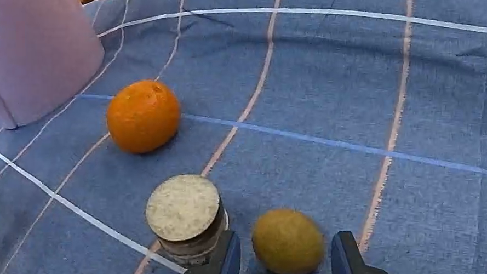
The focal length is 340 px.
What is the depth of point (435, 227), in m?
0.136
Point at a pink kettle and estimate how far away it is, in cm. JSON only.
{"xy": [24, 36], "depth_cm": 21.4}
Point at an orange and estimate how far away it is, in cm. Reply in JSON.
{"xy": [143, 115], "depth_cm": 18.0}
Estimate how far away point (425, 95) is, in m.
0.179
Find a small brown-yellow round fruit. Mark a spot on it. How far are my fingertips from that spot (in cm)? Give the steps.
Where the fingertips would meet: pixel (284, 246), depth: about 12.9 cm
Small brown-yellow round fruit: pixel (286, 239), depth: about 11.6 cm
Ahead = object depth - fingertip depth = 11.6 - 12.9 = -1.3 cm
Right of the fingertips: about 0.0 cm
Down from the fingertips: about -0.6 cm
Straight-line distance = sqrt(ahead^2 + right^2 + down^2) = sqrt((-1.3)^2 + 0.0^2 + (-0.6)^2) = 1.4 cm
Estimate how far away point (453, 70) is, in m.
0.172
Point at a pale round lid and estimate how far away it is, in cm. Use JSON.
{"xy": [183, 207], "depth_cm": 13.1}
